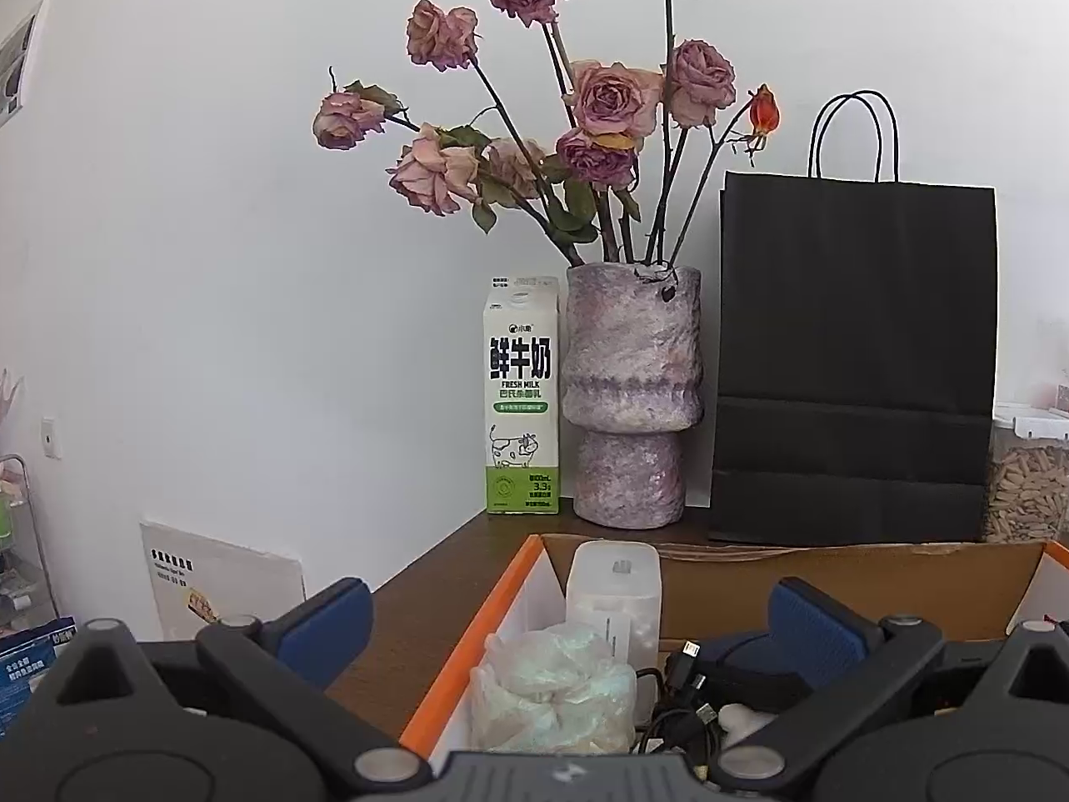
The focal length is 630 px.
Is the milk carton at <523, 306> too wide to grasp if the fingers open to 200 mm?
No
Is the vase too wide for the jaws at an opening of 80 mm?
Yes
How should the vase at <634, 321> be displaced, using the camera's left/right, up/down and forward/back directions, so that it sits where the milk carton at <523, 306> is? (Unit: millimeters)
Left: 100 mm, then up: 25 mm, then forward: 60 mm
